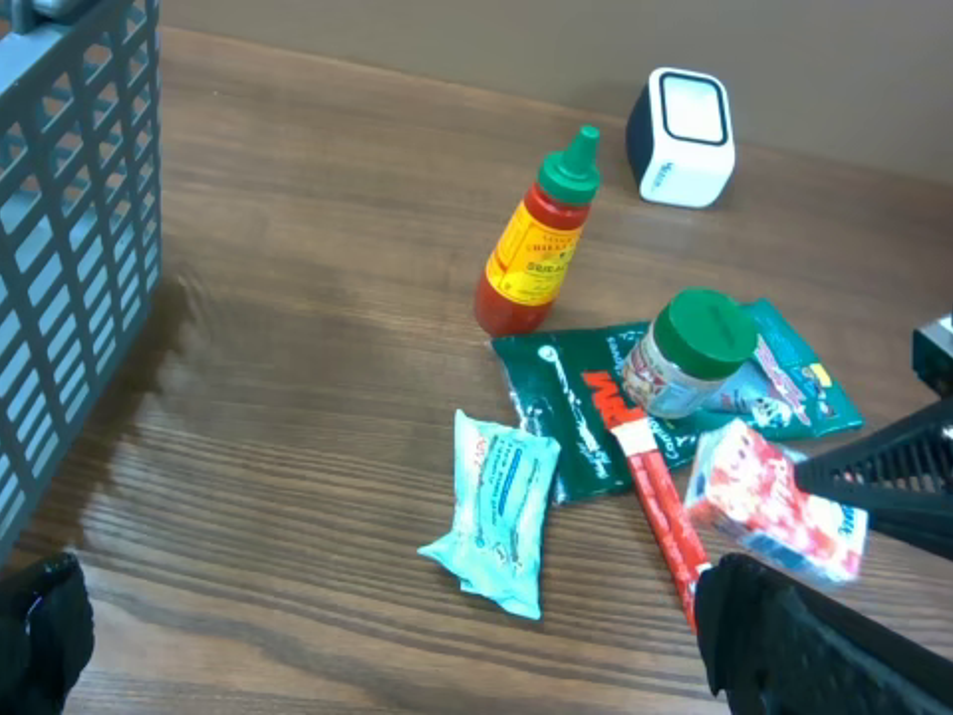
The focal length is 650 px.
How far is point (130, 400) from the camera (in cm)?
44.0
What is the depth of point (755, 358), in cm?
54.4
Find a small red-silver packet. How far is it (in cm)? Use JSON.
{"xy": [795, 527], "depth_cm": 29.0}
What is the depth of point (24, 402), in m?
0.310
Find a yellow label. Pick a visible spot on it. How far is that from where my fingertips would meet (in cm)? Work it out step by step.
Where the fingertips would meet: at (397, 587), depth: about 9.5 cm
Yellow label: at (527, 267), depth: about 46.8 cm
Ahead = object depth - fingertip depth = 46.8 - 9.5 = 37.3 cm
Right of the fingertips: about 9.0 cm
Down from the fingertips: about -10.1 cm
Straight-line distance = sqrt(ahead^2 + right^2 + down^2) = sqrt(37.3^2 + 9.0^2 + (-10.1)^2) = 39.7 cm
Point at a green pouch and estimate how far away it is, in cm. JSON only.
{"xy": [783, 394], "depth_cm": 52.4}
